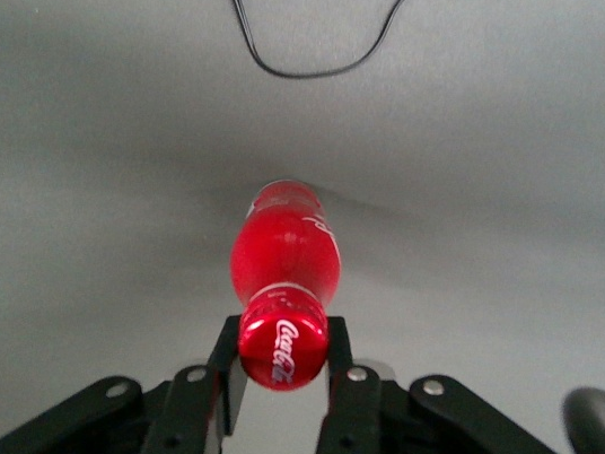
Q: Determine whether the red cap at pixel (283,323) is narrower than 0.6 in.
(A) No
(B) Yes
A: A
Q: I need to know which of the red cap at pixel (283,323) and the red bottle at pixel (286,258) is farther from the camera.
(A) the red bottle
(B) the red cap
A: A
